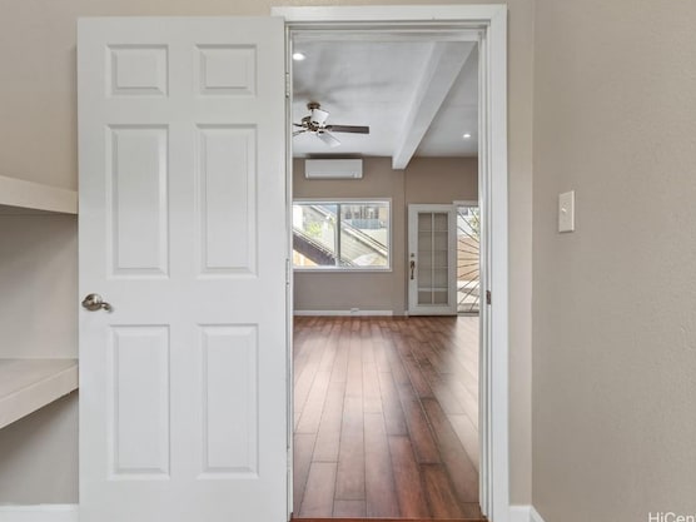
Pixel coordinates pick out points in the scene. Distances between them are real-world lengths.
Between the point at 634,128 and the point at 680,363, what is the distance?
2.02ft

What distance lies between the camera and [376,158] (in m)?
7.12

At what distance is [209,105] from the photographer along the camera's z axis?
1.58 meters

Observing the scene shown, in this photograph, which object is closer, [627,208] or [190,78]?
[627,208]

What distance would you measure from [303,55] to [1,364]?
9.74 ft

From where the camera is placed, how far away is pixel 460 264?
752cm

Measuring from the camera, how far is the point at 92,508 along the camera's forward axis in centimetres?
160

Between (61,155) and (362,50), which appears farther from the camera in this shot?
(362,50)

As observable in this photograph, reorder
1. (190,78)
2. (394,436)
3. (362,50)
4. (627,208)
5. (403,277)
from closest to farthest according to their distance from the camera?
(627,208)
(190,78)
(394,436)
(362,50)
(403,277)

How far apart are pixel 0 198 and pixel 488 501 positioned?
2180 millimetres

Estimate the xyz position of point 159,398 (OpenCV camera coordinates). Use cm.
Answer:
(-78, 57, 160)

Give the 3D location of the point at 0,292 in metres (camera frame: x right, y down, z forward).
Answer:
(-1.51, 0.14, 1.68)

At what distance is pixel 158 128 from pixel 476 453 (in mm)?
2331

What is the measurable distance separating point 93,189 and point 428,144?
5.42 meters

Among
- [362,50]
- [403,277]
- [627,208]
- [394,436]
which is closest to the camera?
[627,208]

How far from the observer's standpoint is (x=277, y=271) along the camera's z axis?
1588mm

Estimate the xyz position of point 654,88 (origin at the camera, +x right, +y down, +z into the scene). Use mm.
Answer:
(773, -436, 959)

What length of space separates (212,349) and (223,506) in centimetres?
64

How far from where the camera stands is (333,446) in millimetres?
2303

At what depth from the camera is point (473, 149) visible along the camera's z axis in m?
6.52

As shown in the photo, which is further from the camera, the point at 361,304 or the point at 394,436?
the point at 361,304

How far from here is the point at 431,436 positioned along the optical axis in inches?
95.1

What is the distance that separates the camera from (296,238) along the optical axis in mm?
7516
